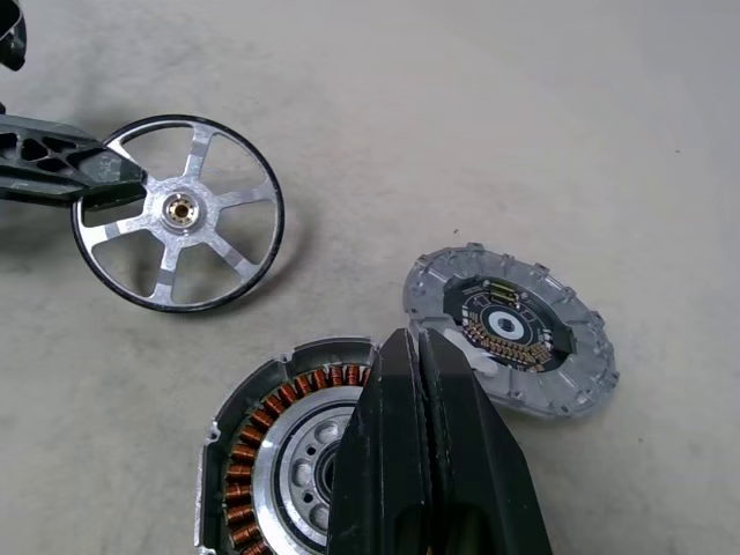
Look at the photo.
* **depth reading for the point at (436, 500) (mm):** 63
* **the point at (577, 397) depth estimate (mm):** 151
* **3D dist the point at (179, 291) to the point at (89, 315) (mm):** 36
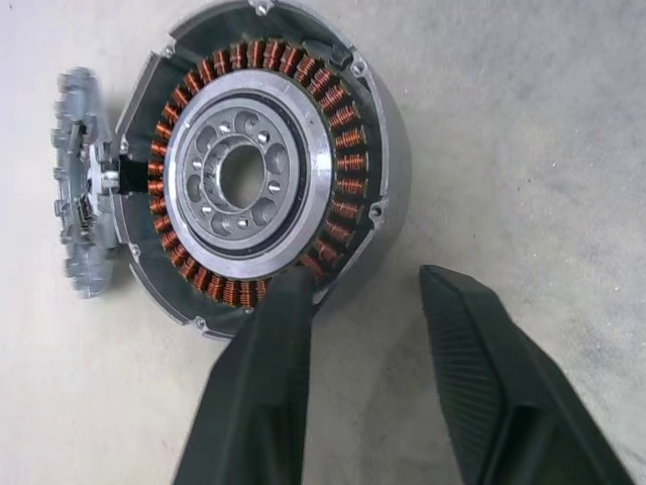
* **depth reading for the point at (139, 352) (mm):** 155
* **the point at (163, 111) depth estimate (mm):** 135
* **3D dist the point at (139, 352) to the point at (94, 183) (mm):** 67
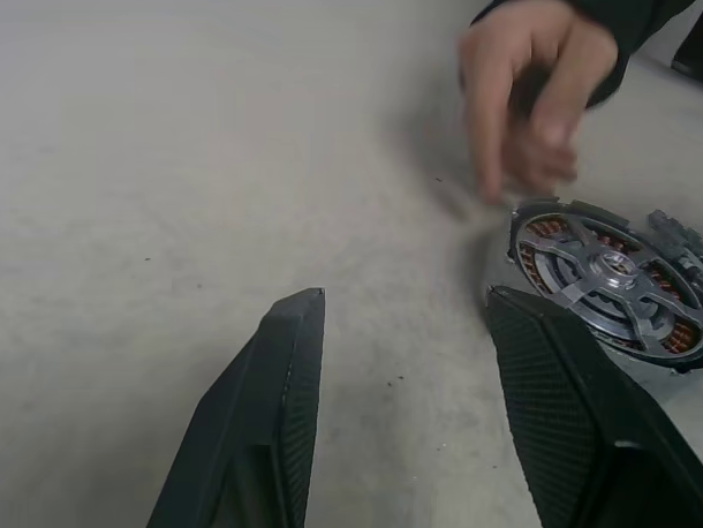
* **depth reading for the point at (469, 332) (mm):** 165
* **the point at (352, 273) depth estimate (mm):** 171
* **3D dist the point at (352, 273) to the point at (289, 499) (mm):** 111
